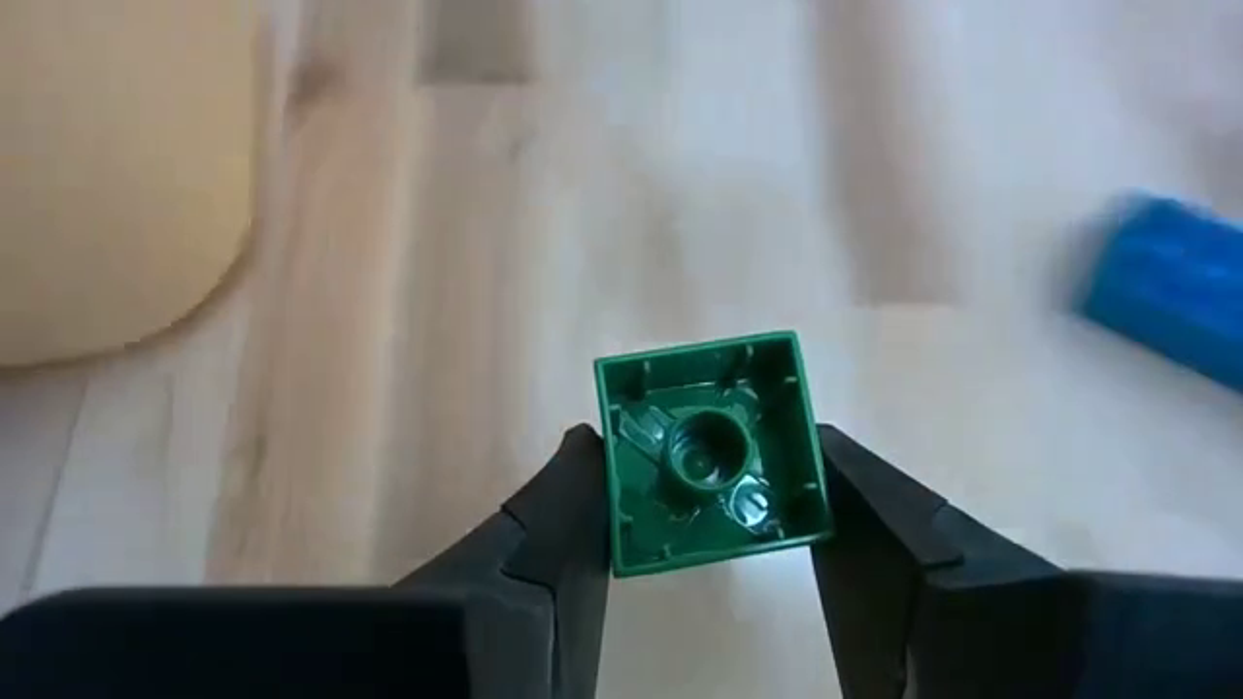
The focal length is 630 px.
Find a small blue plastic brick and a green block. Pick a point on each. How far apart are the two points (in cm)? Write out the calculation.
Small blue plastic brick: pixel (1162, 298), depth ≈ 16.1 cm
Green block: pixel (719, 496), depth ≈ 9.0 cm
Gap across the image ≈ 13.0 cm
Depth gap = 16.1 - 9.0 = 7.1 cm
Total distance = sqrt(gap across the image^2 + depth gap^2) = sqrt(13.0^2 + 7.1^2) = 14.8 cm
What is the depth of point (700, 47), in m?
0.208
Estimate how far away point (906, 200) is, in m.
0.188
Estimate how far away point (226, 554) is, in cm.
15.8
